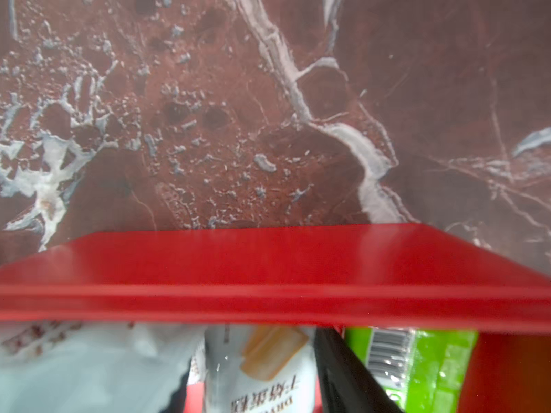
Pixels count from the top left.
Order pixel (150, 389) and the white cookie packet located at (259, 375) by distance to the camera: which is closest?
=> pixel (150, 389)
Camera-to-green packet located at (428, 365) range? Round it.
=> 0.09 m
For this image, determine the depth of pixel (46, 194). Round it.
=> 0.10 m
Can you tell how far pixel (303, 26) is from the camera? Round it.
=> 0.09 m
From this vantage point, how far off is pixel (117, 23)? Round it.
=> 0.09 m
